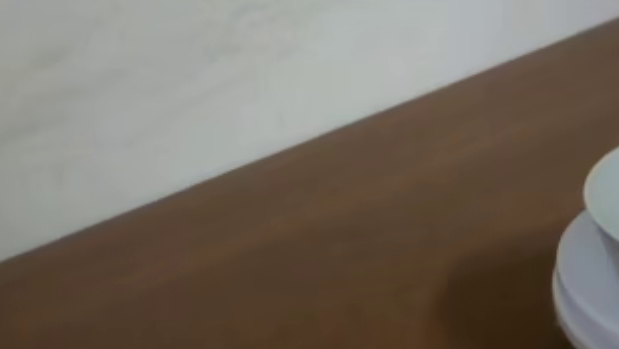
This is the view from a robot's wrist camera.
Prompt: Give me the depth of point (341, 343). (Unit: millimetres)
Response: About 411 mm

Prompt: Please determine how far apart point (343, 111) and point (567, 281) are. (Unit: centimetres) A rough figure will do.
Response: About 35 cm

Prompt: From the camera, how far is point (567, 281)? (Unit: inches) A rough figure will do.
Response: About 14 in

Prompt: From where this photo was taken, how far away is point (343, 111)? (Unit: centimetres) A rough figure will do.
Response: About 67 cm

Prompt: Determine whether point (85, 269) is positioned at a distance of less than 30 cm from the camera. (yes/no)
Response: No

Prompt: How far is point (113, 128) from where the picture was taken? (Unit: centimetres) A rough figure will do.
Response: About 61 cm

